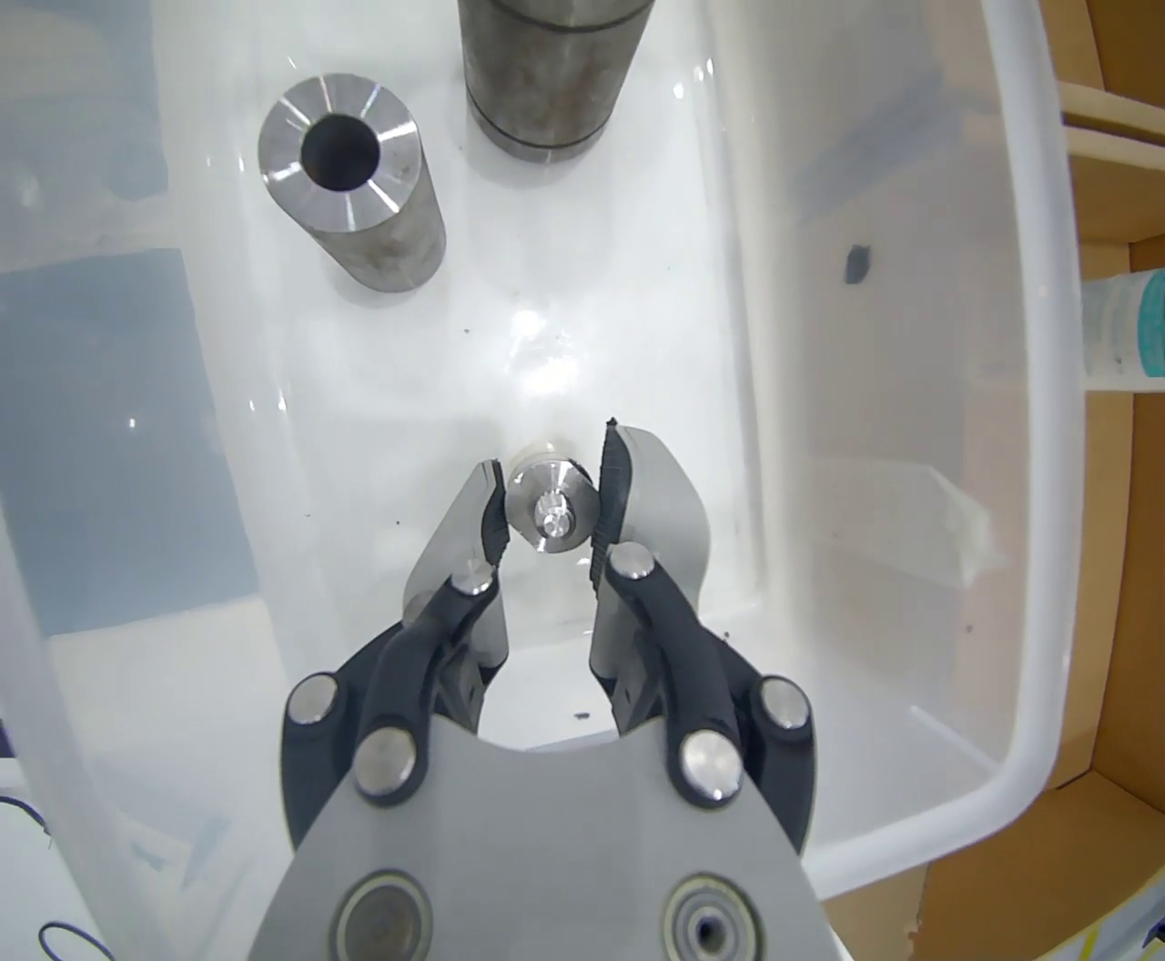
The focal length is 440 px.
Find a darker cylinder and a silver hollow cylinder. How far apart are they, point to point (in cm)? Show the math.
Darker cylinder: at (546, 74), depth ≈ 10.8 cm
Silver hollow cylinder: at (349, 180), depth ≈ 10.8 cm
Gap in the image plane ≈ 5.8 cm
Depth gap = 10.8 - 10.8 = 0.0 cm
Straight-line distance = √(gap in the image plane² + depth gap²) = √(5.8² + 0.0²) = 5.8 cm
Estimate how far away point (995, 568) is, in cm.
8.9
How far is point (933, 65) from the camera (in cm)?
8.2
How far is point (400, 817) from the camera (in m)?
0.051
